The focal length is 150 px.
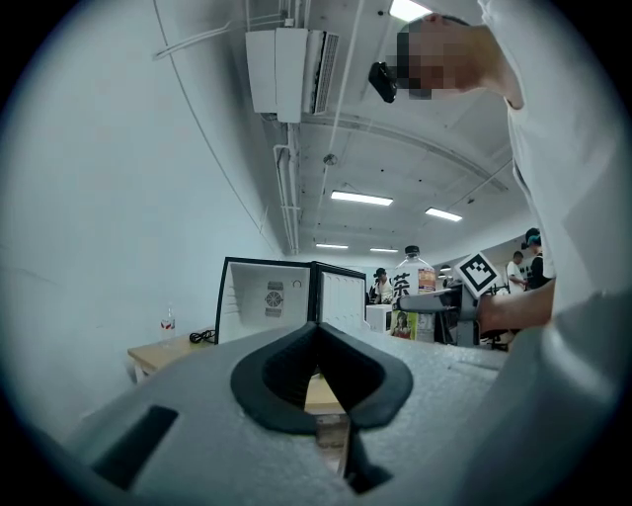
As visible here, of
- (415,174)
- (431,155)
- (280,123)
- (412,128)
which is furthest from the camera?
(415,174)

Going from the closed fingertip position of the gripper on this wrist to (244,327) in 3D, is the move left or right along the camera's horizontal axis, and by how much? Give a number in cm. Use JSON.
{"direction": "left", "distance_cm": 40.5}

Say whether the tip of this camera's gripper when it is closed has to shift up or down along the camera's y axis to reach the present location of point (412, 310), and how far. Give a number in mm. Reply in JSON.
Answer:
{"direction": "down", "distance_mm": 43}

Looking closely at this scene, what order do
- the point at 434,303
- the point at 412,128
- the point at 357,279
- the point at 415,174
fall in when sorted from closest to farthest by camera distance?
the point at 434,303 → the point at 357,279 → the point at 412,128 → the point at 415,174

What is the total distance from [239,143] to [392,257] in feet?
20.929

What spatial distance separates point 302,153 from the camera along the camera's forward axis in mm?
2651

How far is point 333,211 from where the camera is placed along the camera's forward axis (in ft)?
15.213

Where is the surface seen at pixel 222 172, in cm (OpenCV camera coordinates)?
(-91.0, -76.4, 121.3)

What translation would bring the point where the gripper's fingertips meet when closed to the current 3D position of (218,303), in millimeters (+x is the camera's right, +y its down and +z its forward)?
(-438, 180, 459)

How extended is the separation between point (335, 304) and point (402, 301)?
17.96 inches

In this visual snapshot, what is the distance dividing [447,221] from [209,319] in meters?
6.675

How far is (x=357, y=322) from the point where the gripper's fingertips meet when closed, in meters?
0.737

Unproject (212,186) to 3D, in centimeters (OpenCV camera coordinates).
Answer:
(-91.8, -57.4, 110.8)

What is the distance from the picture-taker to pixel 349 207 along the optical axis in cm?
432.5

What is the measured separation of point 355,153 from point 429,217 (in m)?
3.528

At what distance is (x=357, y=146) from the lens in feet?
7.795

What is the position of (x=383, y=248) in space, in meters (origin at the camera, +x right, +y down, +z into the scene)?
(2.833, -0.104, 5.982)

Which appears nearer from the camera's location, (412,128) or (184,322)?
(184,322)

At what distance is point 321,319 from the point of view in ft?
1.832

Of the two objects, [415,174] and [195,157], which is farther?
[415,174]

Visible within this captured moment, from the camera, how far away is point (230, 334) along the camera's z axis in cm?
60.6

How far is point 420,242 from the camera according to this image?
535.7 centimetres

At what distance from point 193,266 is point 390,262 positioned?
21.200 feet

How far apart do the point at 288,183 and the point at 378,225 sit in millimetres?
3956

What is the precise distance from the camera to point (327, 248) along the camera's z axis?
19.860ft

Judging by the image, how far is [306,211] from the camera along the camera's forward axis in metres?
4.771

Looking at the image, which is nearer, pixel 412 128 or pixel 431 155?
pixel 412 128
